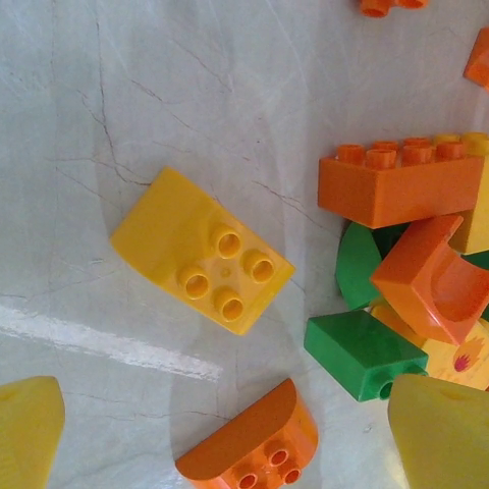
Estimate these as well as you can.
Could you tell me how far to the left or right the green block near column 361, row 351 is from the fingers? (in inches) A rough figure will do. Right by 2 in
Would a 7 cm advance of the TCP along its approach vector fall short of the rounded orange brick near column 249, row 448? No
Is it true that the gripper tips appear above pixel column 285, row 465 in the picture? Yes
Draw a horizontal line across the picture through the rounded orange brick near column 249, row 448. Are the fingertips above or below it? Above
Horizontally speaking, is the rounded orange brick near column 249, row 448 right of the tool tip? Yes
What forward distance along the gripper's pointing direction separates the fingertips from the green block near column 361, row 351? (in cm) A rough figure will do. 5 cm
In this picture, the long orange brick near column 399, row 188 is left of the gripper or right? Right
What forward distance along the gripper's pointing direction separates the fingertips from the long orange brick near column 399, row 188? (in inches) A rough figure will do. 2 in
